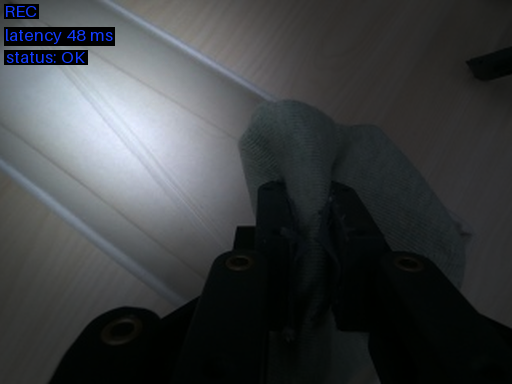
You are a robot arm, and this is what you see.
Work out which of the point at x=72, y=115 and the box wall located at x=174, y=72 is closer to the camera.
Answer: That would be the box wall located at x=174, y=72.
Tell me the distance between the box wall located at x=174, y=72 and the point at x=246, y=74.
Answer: approx 8.2 cm
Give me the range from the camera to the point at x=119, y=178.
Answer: It's about 26.9 cm away.
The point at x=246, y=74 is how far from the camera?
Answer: Roughly 29.4 cm.
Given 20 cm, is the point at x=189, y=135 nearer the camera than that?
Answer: No
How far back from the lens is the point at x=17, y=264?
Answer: The camera is 27.0 cm from the point at x=17, y=264.
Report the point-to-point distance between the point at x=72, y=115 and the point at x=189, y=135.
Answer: My estimate is 9.8 cm.
